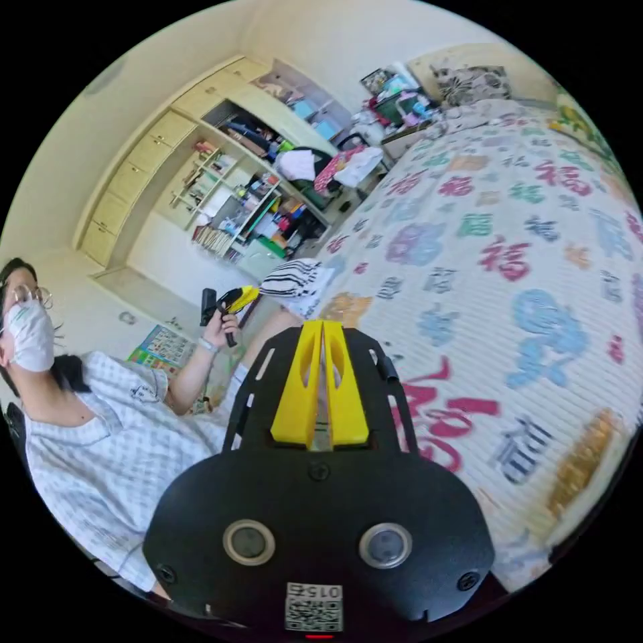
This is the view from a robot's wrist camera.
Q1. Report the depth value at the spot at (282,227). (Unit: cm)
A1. Roughly 224.3 centimetres from the viewpoint.

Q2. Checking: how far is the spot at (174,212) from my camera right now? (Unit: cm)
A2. About 174.3 centimetres.

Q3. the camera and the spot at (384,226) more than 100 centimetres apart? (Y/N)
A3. N

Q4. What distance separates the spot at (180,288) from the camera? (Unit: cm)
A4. Its depth is about 223.4 centimetres.

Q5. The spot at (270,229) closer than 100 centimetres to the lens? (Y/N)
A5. N

